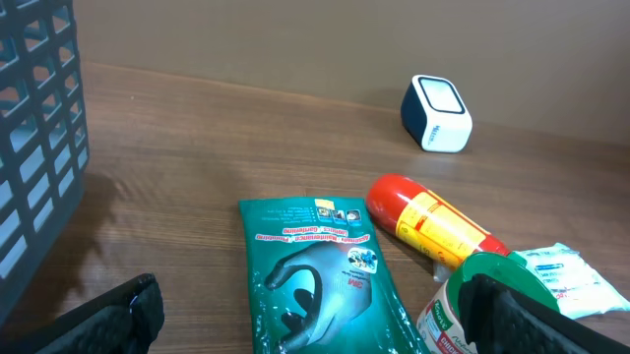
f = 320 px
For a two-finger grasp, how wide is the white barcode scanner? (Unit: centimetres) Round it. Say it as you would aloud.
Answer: Twelve centimetres
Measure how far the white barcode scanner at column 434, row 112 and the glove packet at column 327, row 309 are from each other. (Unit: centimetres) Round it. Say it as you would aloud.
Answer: Thirty-eight centimetres
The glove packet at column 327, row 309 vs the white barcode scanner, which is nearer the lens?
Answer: The glove packet
